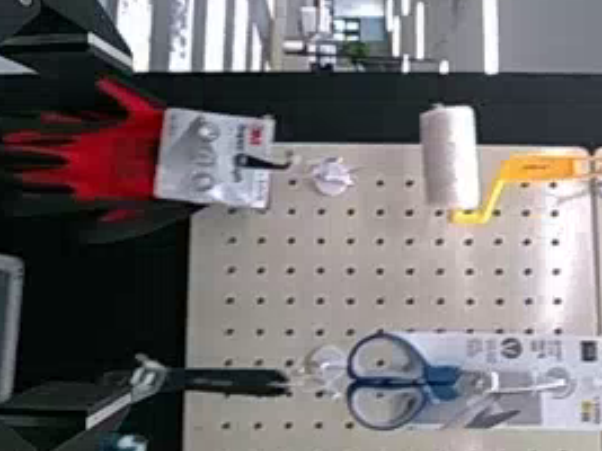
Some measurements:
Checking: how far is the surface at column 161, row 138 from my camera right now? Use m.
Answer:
Somewhere near 0.412m.
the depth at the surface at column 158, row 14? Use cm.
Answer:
288.6cm or so.
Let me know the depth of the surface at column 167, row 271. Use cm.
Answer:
It's 49.9cm away.
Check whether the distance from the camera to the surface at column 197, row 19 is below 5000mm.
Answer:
Yep
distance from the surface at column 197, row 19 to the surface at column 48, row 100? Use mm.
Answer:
Straight line: 2842mm.
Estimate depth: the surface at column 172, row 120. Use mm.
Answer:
About 405mm from the camera.
